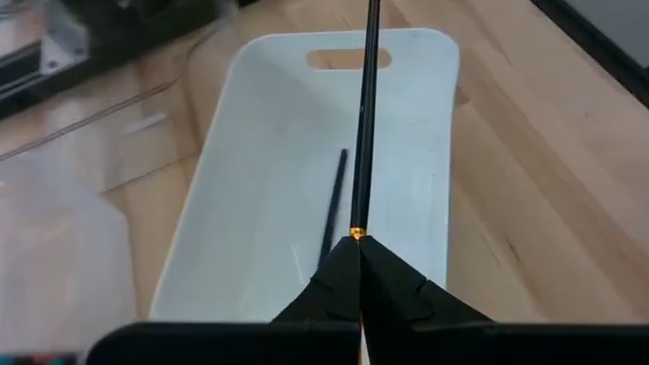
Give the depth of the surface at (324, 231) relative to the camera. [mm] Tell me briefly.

Somewhere near 250 mm.

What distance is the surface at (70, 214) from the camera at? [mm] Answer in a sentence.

The depth is 307 mm.

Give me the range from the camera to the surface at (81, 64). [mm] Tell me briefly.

Maybe 356 mm.

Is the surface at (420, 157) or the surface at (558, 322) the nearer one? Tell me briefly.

Going with the surface at (558, 322).

